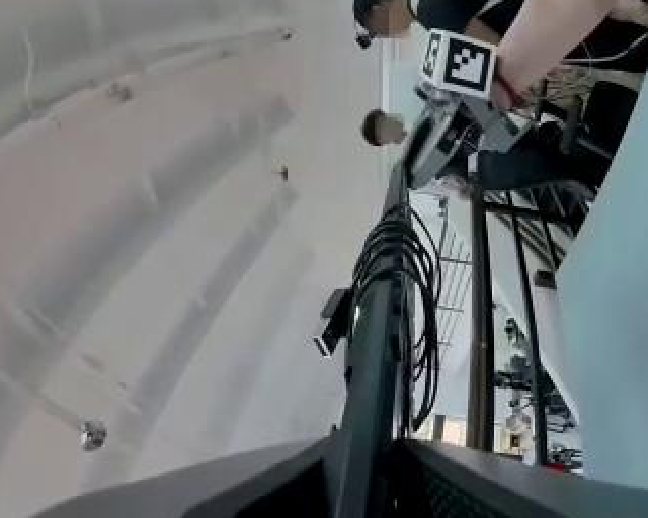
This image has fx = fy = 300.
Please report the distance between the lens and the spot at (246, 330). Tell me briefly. Depth: 14.8 feet.
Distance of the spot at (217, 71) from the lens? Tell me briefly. I'd estimate 9.9 feet.
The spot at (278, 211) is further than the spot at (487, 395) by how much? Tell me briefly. 13.4 feet, approximately.
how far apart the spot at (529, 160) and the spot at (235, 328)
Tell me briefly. Looks like 13.2 feet.
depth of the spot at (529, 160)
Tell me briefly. 4.6 feet or so.
